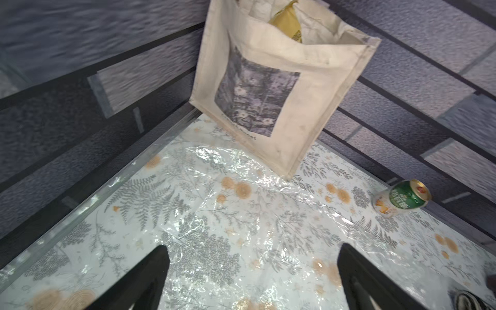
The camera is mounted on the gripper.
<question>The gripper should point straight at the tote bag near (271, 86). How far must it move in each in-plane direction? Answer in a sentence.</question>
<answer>Before approaching the tote bag, the arm must first move 3.6 cm right and 4.9 cm up.</answer>
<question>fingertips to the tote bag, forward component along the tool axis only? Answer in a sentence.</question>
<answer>In the gripper's forward direction, the gap from the tips to the tote bag measures 25.9 cm.</answer>
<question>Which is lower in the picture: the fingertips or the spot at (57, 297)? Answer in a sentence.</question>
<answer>In the picture, the spot at (57, 297) appears lower than the fingertips.</answer>
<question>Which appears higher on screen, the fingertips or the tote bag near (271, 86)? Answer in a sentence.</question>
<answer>In the picture, the tote bag near (271, 86) appears higher than the fingertips.</answer>
